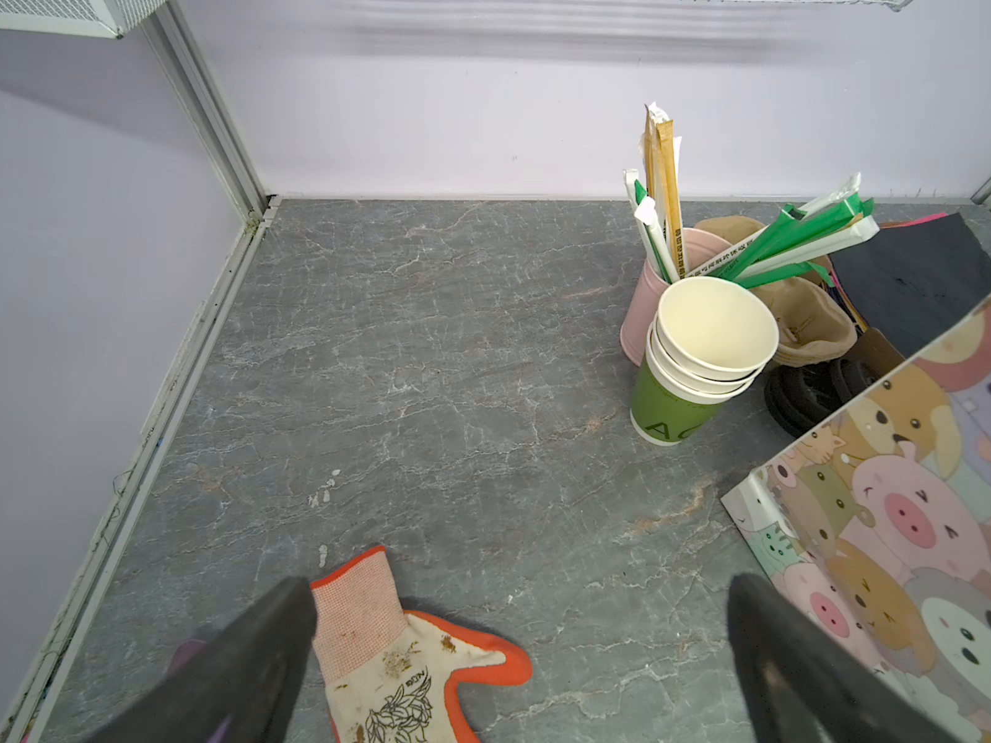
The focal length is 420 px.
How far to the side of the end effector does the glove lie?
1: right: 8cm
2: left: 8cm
2: left: 8cm
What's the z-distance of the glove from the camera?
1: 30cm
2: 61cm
1: 30cm
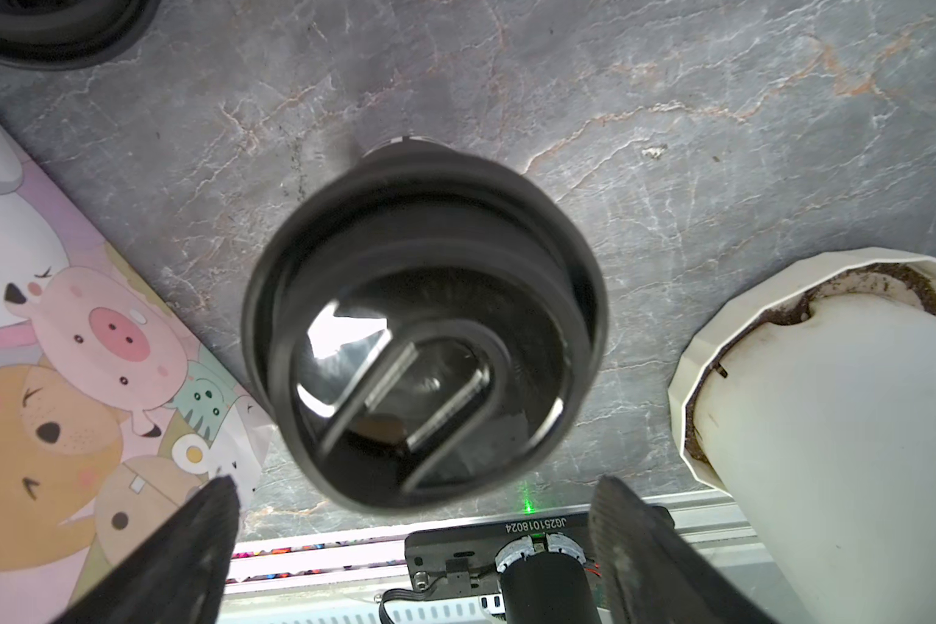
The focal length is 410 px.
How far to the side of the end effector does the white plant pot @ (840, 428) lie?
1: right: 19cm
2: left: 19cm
1: right: 19cm
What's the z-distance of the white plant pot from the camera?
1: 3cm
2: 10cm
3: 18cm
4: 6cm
3: 18cm
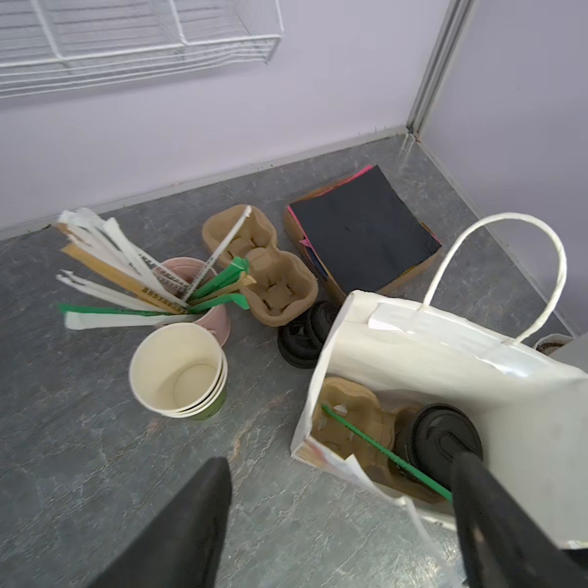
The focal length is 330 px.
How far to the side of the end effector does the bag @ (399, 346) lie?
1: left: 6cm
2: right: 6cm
2: right: 6cm
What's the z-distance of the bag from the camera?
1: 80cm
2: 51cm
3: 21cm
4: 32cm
4: 32cm
